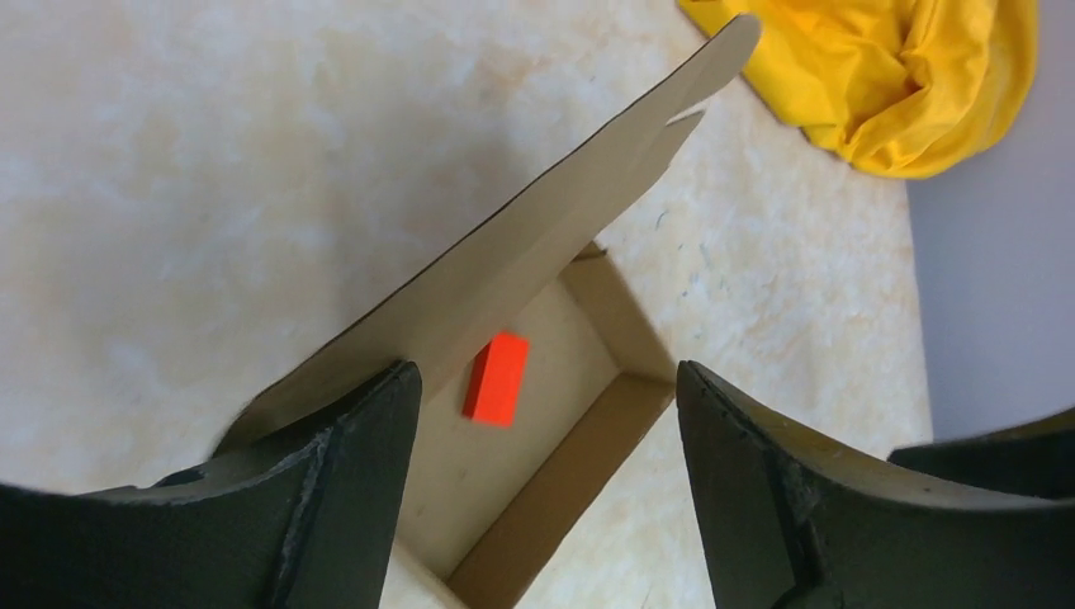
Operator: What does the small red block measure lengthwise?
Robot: Roughly 4.9 centimeters.
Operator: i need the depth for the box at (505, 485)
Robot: Roughly 31.4 centimeters.
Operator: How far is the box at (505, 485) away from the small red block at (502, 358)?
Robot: Roughly 7.5 centimeters.
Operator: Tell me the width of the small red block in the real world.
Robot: Roughly 2.8 centimeters.
